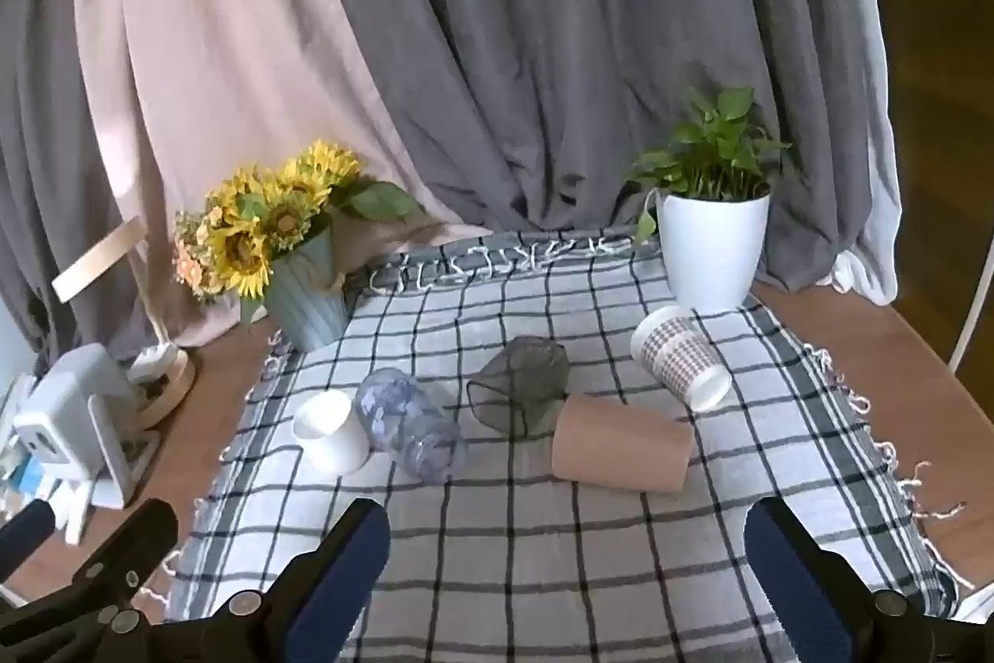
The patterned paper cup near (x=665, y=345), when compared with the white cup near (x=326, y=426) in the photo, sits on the right.
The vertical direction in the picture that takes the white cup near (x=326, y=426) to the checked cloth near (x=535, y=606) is down.
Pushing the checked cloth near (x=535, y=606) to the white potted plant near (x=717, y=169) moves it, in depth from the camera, farther
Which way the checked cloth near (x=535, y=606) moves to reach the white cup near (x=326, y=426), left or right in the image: left.
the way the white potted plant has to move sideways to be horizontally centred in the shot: left.
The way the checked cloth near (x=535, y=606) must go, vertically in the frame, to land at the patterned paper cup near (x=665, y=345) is up.
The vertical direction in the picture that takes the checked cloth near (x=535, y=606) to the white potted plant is up.
